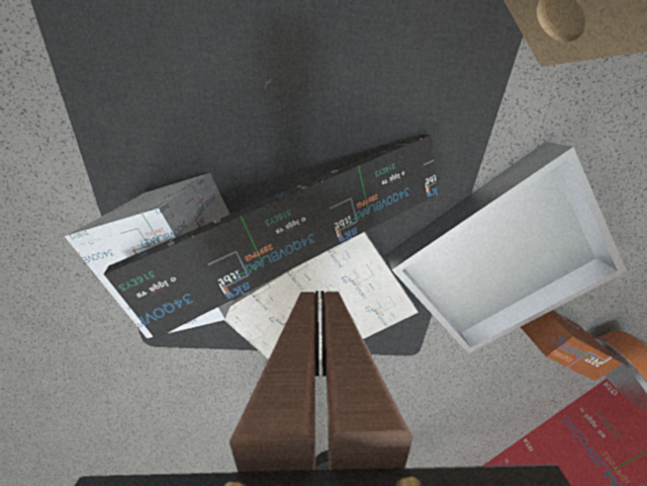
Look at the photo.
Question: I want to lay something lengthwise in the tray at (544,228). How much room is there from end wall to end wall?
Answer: around 16.0 centimeters

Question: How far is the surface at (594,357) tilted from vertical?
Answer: around 90 deg

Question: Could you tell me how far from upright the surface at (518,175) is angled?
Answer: around 0 deg

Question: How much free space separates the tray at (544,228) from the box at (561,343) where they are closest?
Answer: around 1.0 centimeters

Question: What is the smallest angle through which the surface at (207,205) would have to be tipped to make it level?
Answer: around 90 deg

